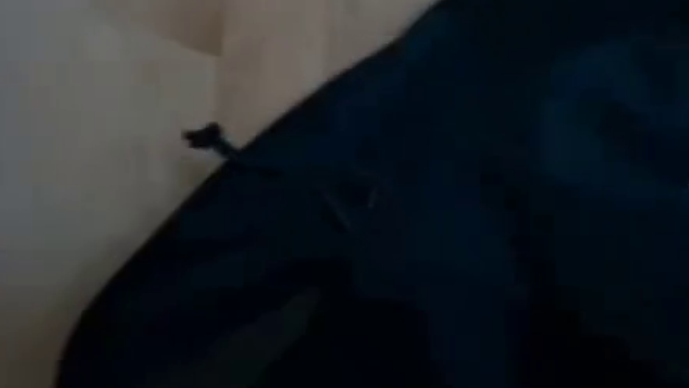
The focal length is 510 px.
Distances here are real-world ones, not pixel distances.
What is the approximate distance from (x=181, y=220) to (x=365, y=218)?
0.062 m

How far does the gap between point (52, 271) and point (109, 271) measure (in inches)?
0.59

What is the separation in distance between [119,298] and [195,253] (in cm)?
2.6

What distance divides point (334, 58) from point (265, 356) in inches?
6.63

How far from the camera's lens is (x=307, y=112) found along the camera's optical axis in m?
0.204

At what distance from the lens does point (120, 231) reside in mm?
159

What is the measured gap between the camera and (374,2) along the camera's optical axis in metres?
0.238

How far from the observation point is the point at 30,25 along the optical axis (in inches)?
6.07

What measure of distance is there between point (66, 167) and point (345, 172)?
0.090 metres

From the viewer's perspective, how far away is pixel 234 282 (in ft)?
0.531

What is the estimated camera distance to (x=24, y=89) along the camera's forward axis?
151 millimetres

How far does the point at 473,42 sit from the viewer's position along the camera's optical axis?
9.57 inches

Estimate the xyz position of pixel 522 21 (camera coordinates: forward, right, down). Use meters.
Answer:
(0.249, 0.089, -0.086)

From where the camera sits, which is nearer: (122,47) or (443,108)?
(122,47)

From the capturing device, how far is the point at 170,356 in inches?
5.93

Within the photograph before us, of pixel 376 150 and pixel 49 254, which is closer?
pixel 49 254

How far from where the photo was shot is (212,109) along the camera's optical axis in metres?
0.183

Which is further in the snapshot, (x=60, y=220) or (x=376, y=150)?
(x=376, y=150)

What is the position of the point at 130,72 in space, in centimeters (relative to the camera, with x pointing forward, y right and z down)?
(16.9, -6.8, -3.9)

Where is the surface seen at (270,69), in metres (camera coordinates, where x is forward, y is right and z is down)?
(0.200, -0.028, -0.048)

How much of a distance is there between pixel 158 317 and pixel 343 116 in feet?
0.335
